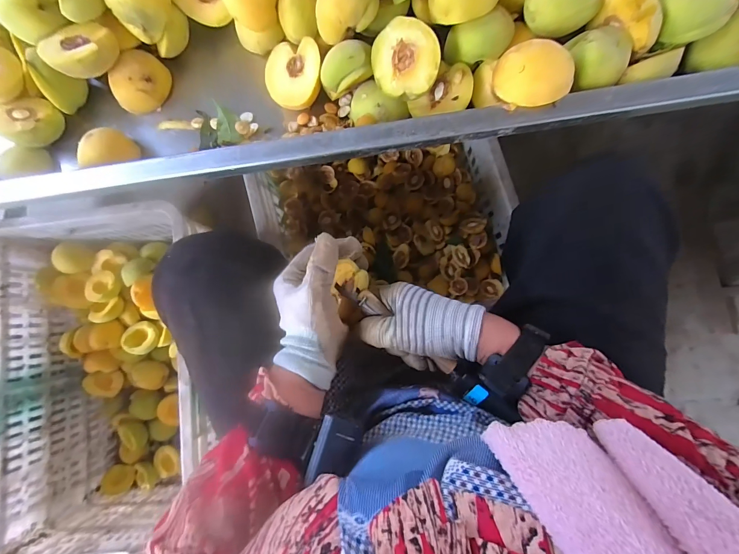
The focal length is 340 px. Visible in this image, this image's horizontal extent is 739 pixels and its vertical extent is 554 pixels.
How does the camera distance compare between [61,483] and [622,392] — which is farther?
[61,483]

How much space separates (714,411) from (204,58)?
1.088 meters

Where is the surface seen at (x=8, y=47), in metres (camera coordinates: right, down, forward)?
(-0.375, -0.239, 0.356)

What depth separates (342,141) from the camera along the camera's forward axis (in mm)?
300

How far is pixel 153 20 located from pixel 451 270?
46.4cm

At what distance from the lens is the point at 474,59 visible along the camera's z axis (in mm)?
312

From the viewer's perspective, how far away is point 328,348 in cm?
30.4

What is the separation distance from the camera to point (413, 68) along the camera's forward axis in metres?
0.299

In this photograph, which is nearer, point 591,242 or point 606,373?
point 606,373

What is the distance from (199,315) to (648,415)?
0.370 m

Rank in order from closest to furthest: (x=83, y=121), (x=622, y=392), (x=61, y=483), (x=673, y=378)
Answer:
(x=622, y=392) < (x=83, y=121) < (x=61, y=483) < (x=673, y=378)

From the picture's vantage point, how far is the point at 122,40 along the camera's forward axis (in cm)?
35.5

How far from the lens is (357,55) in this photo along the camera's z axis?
0.302m

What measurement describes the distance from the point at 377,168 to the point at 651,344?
1.485 feet

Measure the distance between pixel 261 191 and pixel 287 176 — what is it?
0.096 metres

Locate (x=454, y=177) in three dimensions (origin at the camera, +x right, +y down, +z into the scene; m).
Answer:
(0.139, -0.163, 0.558)

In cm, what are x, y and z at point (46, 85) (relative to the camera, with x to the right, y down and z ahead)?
(-32.1, -19.1, 34.1)

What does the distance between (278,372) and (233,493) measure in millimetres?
91

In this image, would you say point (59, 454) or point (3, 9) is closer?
point (3, 9)

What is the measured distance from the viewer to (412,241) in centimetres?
57.2

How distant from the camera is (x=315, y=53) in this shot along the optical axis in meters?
0.327

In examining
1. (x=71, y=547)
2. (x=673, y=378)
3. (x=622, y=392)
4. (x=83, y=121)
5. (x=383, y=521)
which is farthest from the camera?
(x=673, y=378)

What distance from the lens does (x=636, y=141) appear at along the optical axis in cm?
75.2
